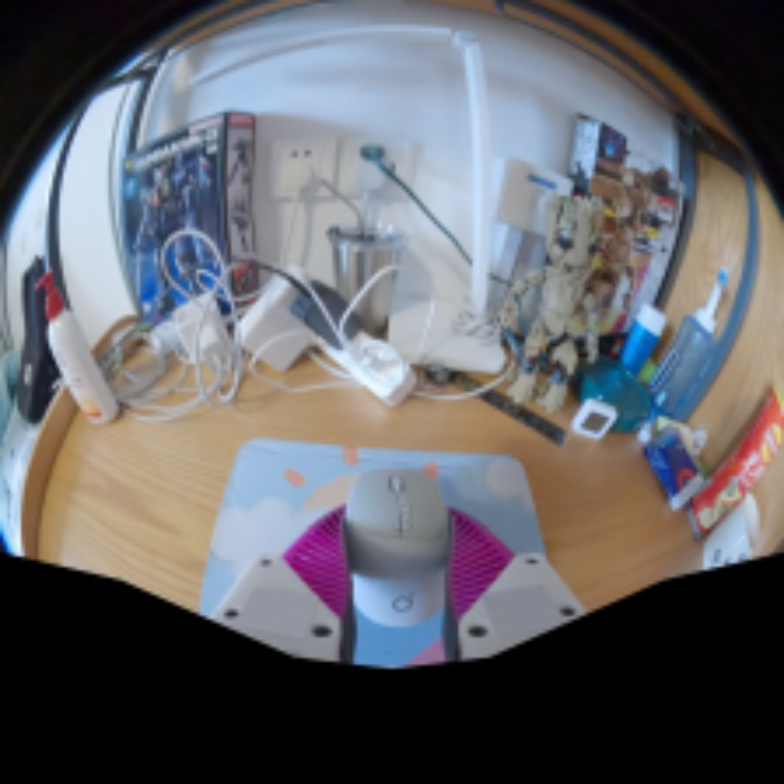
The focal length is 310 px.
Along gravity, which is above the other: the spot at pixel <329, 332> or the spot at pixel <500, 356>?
The spot at pixel <329, 332>

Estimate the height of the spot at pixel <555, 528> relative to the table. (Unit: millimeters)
0 millimeters

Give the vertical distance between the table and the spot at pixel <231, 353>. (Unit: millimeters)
25 millimeters

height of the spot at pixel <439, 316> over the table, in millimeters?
27 millimeters

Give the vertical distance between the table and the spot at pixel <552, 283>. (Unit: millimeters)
121 millimeters

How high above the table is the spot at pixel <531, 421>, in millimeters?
0 millimeters

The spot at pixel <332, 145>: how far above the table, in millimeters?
238 millimeters

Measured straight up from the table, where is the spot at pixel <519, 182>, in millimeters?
222 millimeters

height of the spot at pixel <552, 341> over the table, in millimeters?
69 millimeters

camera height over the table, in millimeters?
221 millimeters

